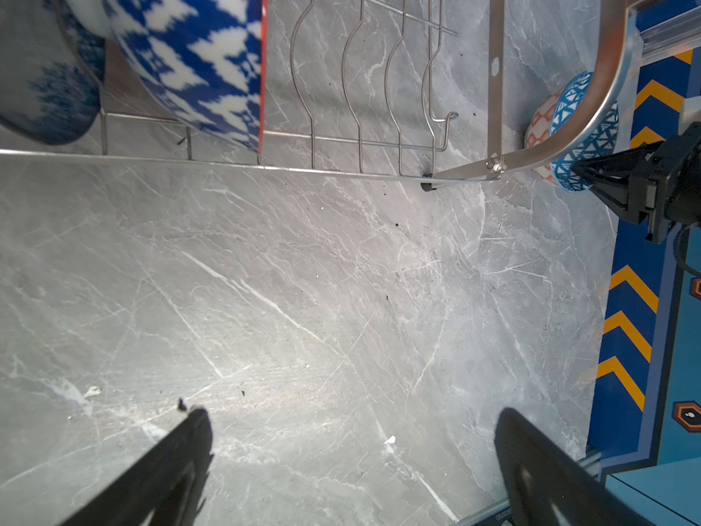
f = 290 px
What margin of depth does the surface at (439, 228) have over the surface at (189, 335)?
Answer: 102 millimetres
